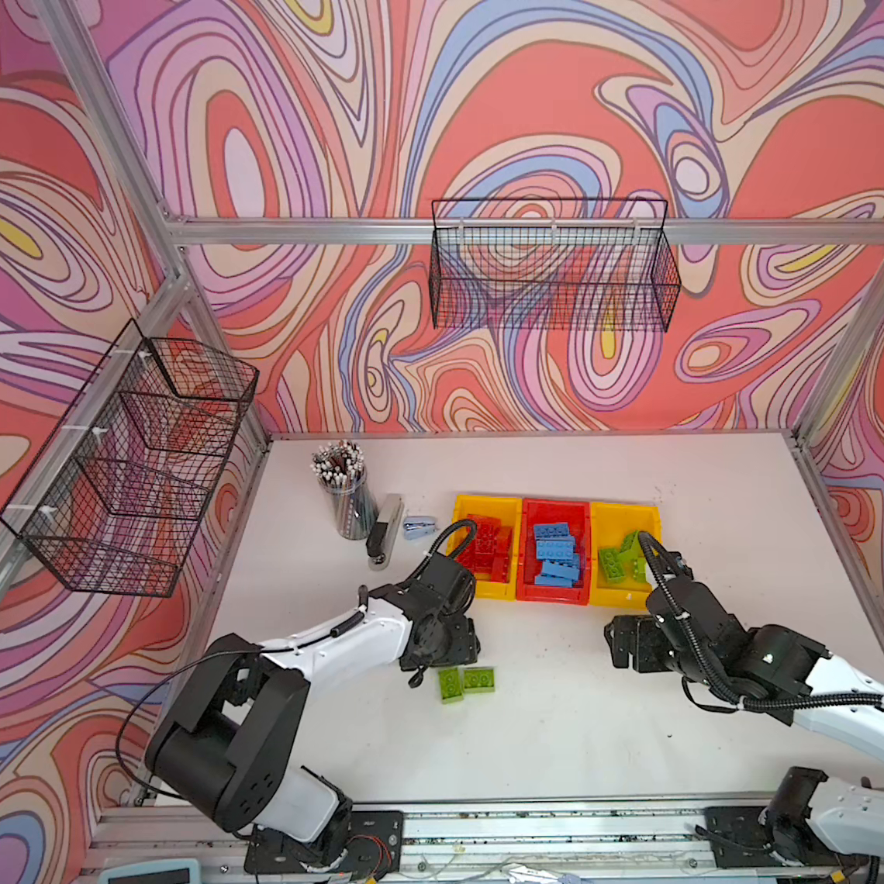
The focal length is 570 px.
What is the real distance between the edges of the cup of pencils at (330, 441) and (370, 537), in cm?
19.1
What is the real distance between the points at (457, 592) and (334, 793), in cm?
26.9
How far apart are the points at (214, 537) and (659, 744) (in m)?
0.876
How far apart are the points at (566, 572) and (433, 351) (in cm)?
51.2
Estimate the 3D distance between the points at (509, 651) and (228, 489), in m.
0.671
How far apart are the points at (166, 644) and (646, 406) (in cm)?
101.5
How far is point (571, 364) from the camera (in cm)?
116.3
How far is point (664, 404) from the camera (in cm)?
123.8
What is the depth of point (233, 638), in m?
0.485
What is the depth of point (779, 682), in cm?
53.1
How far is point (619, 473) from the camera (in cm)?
126.3
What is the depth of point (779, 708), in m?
0.543
